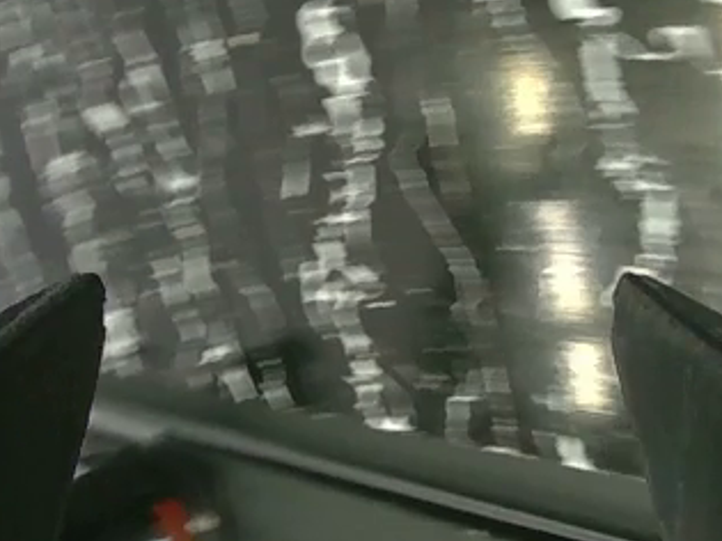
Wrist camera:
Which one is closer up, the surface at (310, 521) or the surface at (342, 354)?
The surface at (342, 354).
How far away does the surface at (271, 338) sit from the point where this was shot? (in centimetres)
48.6 centimeters.
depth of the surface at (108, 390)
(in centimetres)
66.2 centimeters.
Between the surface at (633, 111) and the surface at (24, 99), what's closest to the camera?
The surface at (633, 111).
